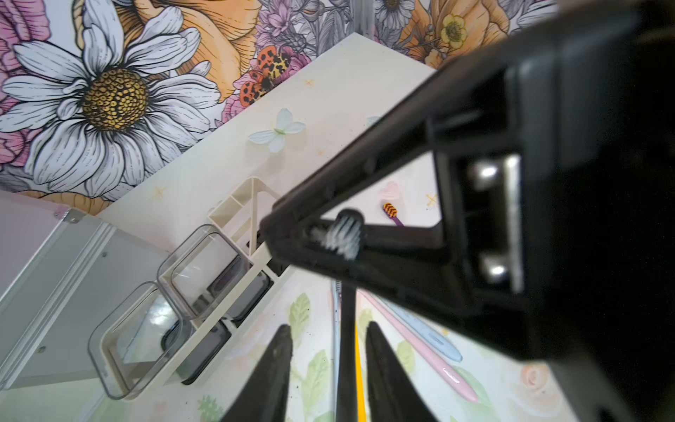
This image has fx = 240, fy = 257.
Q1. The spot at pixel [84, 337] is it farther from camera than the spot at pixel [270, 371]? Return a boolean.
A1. true

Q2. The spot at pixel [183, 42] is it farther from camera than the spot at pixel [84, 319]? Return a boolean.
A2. true

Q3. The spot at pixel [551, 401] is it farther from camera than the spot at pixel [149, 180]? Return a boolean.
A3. false

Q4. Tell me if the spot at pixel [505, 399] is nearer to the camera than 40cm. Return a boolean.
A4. true

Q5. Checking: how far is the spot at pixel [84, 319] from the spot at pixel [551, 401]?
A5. 52.3cm

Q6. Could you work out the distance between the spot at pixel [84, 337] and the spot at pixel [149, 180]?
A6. 27.9cm

